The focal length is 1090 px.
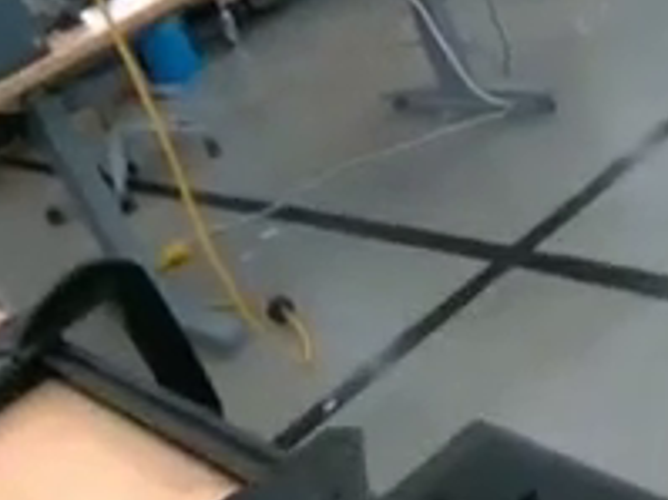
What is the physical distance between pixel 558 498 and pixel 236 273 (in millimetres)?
2096

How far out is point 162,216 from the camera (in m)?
3.556

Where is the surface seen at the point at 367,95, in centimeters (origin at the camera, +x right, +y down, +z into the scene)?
(12.9, -53.3, 379.9)

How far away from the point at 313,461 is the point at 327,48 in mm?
4495

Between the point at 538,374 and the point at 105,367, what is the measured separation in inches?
56.80

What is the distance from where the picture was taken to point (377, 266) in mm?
2646

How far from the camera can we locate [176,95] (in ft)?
15.708

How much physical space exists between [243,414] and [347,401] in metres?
0.247

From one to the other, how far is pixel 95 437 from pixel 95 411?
31mm

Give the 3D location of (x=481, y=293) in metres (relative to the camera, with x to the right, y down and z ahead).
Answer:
(0.325, 0.096, 2.325)

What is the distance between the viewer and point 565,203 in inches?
99.29

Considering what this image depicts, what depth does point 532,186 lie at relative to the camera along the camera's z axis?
2661mm

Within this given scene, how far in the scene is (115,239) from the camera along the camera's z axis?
2.775 meters

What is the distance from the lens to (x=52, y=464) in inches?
24.18

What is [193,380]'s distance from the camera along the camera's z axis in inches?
30.21

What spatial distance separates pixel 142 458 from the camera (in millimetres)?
580

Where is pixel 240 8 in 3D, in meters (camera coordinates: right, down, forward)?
(-0.452, -1.211, 5.578)
